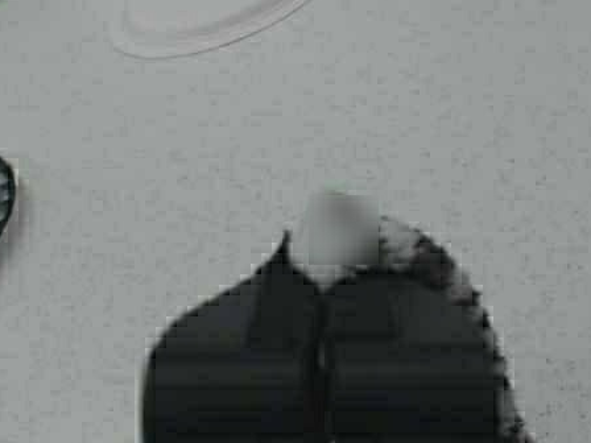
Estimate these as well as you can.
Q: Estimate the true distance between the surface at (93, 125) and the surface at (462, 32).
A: 27 cm
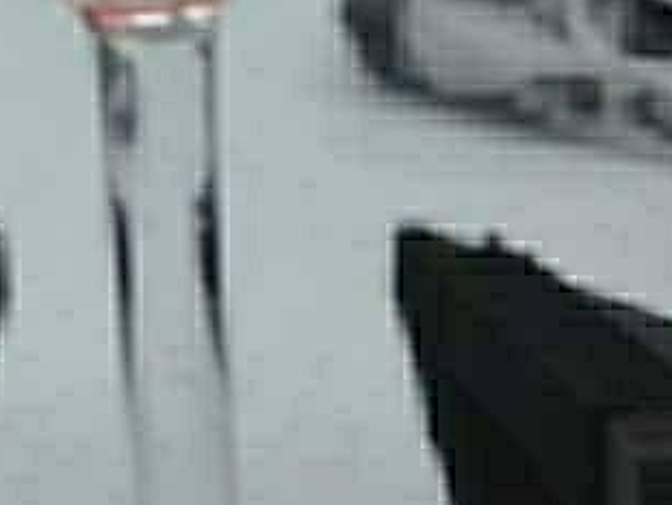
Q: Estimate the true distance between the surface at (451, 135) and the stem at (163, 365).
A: 15 cm
